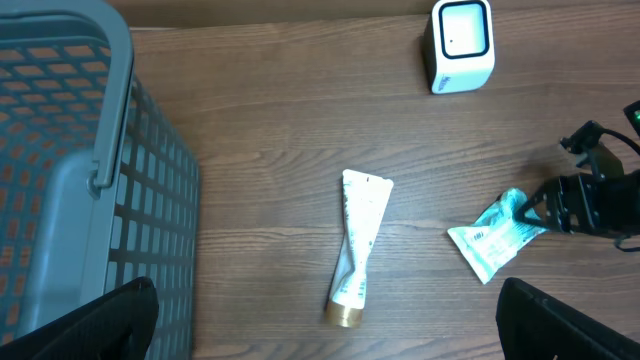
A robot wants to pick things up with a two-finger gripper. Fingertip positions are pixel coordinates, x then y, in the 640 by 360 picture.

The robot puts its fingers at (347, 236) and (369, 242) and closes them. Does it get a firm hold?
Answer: No

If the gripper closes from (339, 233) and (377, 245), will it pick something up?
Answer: Yes

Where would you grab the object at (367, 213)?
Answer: [[338, 241], [377, 251]]

